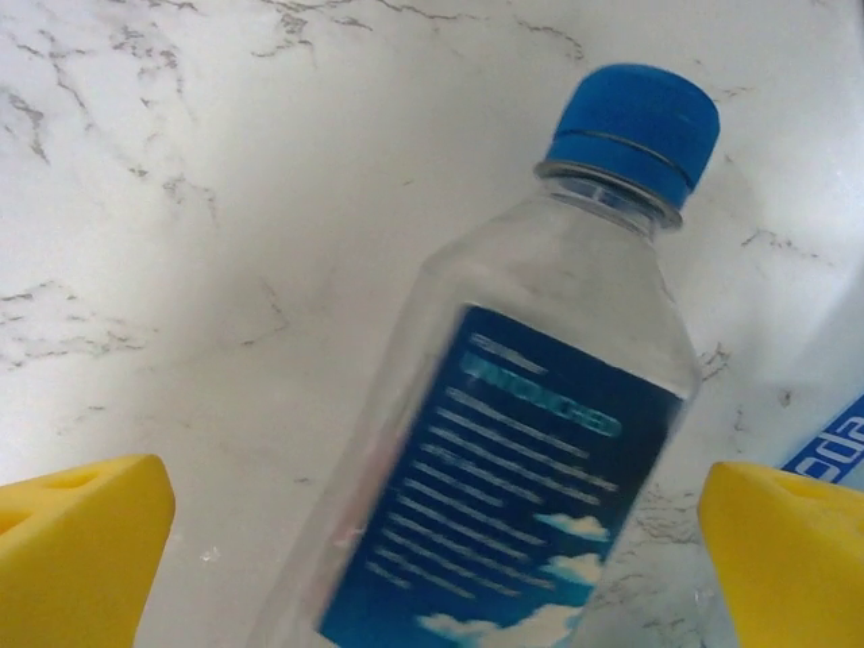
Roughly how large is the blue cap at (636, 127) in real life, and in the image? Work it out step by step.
Real size ~ 2.7 cm
Edge pixels: (570, 104), (710, 153)
Size in pixels = sqrt((710 - 570)**2 + (153 - 104)**2) = 148 px
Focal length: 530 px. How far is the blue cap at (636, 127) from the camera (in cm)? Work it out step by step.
Distance = focal length * real size / size in pixels = 530 * 2.7 / 148 = 9.7 cm
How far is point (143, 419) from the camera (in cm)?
12.8
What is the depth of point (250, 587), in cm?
13.6
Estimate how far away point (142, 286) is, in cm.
12.5
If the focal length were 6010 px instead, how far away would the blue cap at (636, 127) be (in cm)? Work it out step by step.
Distance = focal length * real size / size in pixels = 6010 * 2.7 / 148 = 109.6 cm
